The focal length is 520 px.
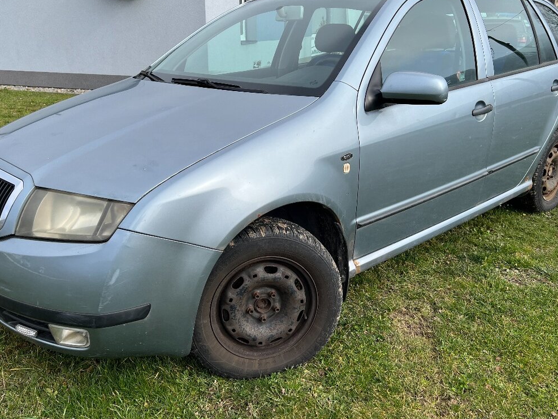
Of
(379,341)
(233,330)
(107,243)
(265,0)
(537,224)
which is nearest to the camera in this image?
(107,243)

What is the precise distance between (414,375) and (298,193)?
944 millimetres

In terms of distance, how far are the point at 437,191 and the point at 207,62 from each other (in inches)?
57.4

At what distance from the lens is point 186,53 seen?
3049 millimetres

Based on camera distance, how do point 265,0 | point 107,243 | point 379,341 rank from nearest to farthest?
point 107,243 < point 379,341 < point 265,0

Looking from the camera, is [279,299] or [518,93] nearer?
[279,299]

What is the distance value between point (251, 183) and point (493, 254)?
7.02 ft

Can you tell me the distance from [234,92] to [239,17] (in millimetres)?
976

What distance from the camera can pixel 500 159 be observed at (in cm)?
319

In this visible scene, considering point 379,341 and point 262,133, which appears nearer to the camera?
point 262,133

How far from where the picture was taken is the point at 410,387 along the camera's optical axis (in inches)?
86.5

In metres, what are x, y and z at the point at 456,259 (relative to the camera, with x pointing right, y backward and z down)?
(1.14, -3.37, 0.32)

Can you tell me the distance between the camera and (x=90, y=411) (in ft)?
6.47

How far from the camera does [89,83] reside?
34.7 feet

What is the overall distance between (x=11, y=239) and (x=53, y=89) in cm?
1012

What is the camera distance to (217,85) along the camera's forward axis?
2.52 m

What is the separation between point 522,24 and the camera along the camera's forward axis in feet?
11.5

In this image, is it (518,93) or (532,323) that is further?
(518,93)

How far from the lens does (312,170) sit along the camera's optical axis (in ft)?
6.90

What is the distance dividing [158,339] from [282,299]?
0.56 meters

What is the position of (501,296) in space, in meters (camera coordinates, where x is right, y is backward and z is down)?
(1.22, -2.91, 0.48)

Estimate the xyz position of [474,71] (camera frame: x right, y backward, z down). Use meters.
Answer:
(1.10, -2.93, -0.78)

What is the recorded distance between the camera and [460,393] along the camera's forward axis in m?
2.18
